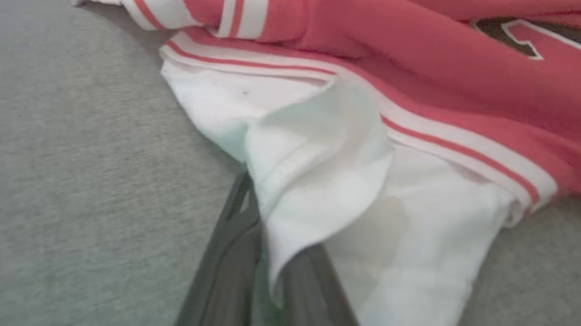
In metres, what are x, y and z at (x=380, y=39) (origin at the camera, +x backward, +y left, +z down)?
(-0.133, -0.035, -0.049)

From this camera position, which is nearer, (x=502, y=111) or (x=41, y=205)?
(x=41, y=205)

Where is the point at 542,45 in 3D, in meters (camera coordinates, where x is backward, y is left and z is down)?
(-0.171, -0.126, -0.059)

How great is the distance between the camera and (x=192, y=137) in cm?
11.9

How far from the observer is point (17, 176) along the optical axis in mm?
100

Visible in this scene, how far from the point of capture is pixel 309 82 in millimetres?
132

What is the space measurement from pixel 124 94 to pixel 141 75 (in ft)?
0.05

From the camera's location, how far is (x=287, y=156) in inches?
3.37

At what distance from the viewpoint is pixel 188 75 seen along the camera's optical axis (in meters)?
0.13

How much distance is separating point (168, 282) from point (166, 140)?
2.00 inches

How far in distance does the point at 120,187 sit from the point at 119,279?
30 millimetres

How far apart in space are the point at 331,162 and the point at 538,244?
0.08 meters

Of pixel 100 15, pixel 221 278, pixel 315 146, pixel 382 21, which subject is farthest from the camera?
pixel 100 15

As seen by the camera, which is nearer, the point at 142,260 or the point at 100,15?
the point at 142,260

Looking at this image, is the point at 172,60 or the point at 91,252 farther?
the point at 172,60

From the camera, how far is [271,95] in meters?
0.12

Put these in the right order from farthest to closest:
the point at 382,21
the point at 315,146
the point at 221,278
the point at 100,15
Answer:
the point at 100,15 > the point at 382,21 > the point at 315,146 > the point at 221,278

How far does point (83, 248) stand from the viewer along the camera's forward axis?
0.294 feet

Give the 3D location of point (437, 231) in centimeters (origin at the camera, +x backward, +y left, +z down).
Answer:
(-9.5, -4.0, 1.9)

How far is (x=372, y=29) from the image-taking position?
13.1cm

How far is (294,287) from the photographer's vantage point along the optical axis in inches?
2.63

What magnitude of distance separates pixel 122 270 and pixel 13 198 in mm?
44

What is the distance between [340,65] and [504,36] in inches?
3.81
